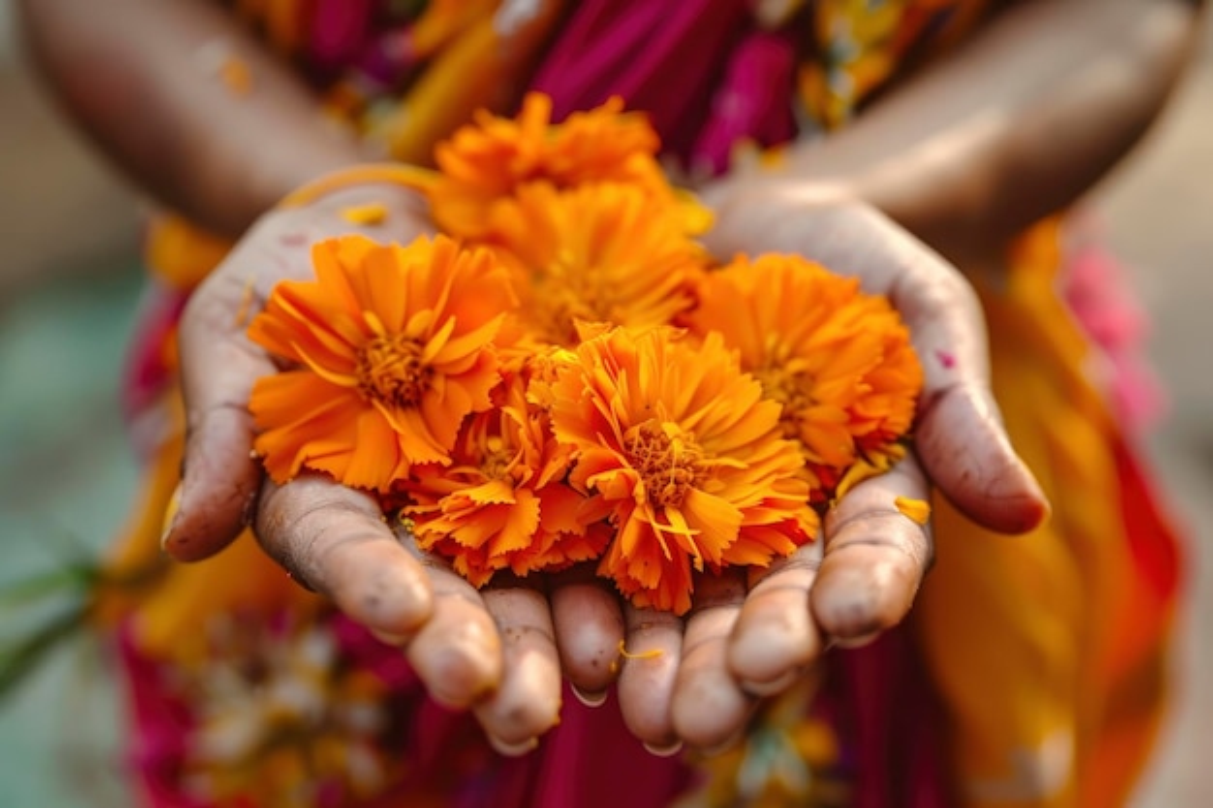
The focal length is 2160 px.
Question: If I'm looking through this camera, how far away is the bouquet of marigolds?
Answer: 50.3 centimetres.

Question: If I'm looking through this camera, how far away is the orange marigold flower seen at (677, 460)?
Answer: 50.4 centimetres.

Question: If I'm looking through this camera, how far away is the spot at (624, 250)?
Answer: 55.7 centimetres.

